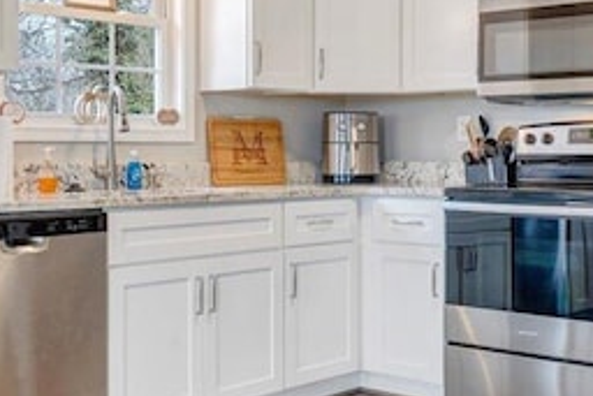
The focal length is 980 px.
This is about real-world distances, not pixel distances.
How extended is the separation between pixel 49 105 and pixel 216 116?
83 centimetres

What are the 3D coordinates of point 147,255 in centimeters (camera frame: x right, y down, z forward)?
(-52, 20, 352)

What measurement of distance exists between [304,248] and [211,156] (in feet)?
2.35

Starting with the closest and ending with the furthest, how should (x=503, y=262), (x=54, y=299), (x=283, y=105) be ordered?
(x=54, y=299) < (x=503, y=262) < (x=283, y=105)

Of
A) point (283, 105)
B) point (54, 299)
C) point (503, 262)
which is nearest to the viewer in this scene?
point (54, 299)

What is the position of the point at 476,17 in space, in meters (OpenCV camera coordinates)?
(0.80, -0.80, 4.30)

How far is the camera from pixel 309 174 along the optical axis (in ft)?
16.2

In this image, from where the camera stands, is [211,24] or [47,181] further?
[211,24]

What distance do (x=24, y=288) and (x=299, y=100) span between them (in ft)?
6.92

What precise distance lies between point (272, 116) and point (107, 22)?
96 centimetres

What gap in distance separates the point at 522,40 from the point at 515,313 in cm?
115

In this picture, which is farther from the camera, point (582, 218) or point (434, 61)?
point (434, 61)

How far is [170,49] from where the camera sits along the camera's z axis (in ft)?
14.6

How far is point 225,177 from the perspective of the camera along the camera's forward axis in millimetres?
4541

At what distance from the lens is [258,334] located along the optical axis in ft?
12.9

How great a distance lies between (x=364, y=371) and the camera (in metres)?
4.40

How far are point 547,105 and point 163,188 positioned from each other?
1724 mm

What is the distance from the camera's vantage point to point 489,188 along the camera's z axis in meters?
3.91

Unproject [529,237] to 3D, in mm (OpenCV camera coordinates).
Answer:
(902, 151, 3772)

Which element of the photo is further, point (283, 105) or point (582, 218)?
point (283, 105)

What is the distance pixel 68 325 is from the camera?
3266 millimetres

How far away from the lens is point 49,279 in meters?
3.21

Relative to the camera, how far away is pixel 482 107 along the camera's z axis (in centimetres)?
459
